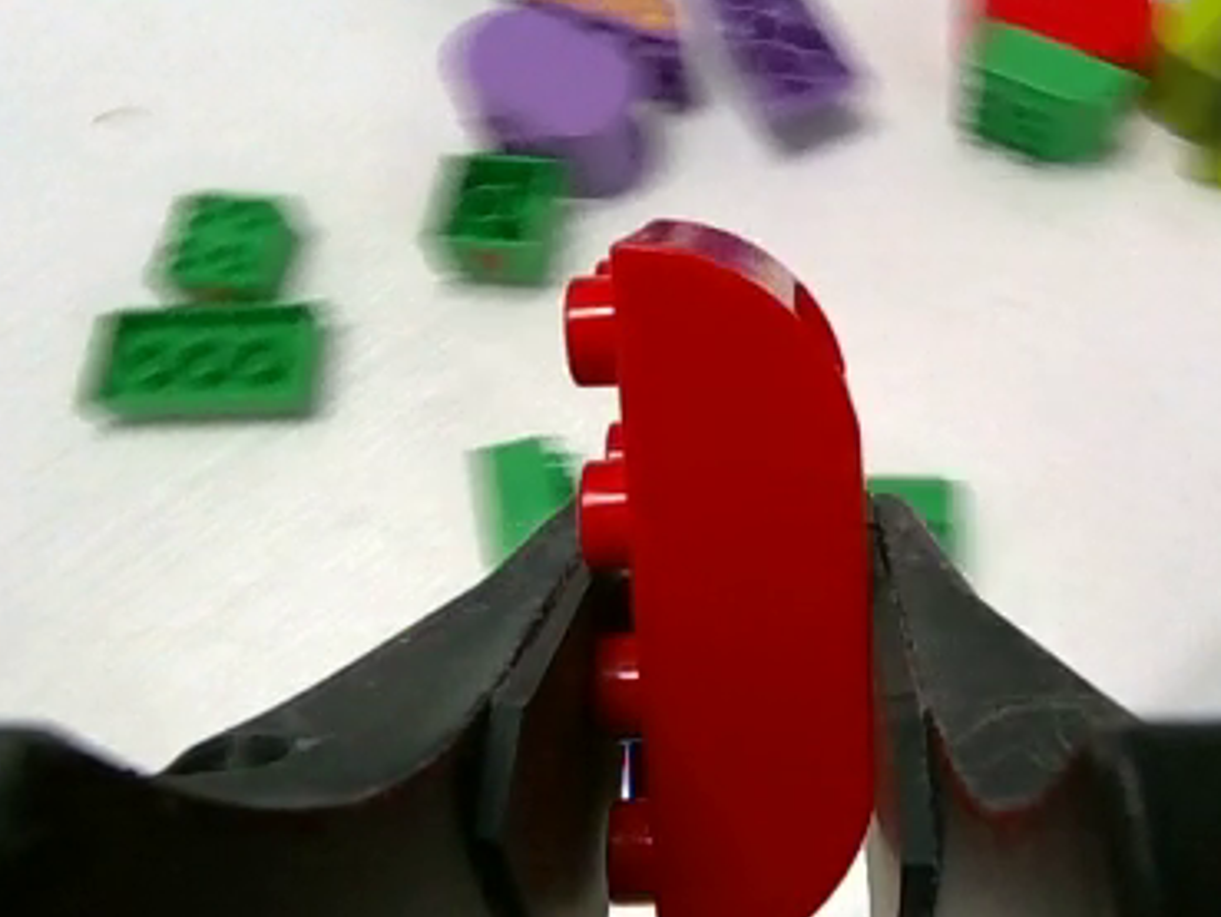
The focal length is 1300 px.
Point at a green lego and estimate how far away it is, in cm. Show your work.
Pixel: (183, 362)
Edge pixels: (90, 366), (321, 359)
Apparent size = sqrt((321 - 90)**2 + (366 - 359)**2) = 231 px
Actual size ~ 6.7 cm
Depth = focal length * actual size / apparent size = 1300 * 6.7 / 231 = 37.7 cm
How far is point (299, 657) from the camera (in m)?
0.34
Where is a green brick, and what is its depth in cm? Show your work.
Pixel: (1053, 104)
Edge pixels: (969, 72), (1112, 125)
Apparent size = sqrt((1112 - 969)**2 + (125 - 72)**2) = 153 px
Actual size ~ 4.7 cm
Depth = focal length * actual size / apparent size = 1300 * 4.7 / 153 = 39.9 cm
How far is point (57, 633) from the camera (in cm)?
34.8
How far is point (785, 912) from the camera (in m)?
0.12
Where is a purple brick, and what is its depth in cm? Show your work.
Pixel: (795, 71)
Edge pixels: (737, 69), (821, 24)
Apparent size = sqrt((821 - 737)**2 + (69 - 24)**2) = 95 px
Actual size ~ 3.1 cm
Depth = focal length * actual size / apparent size = 1300 * 3.1 / 95 = 42.4 cm
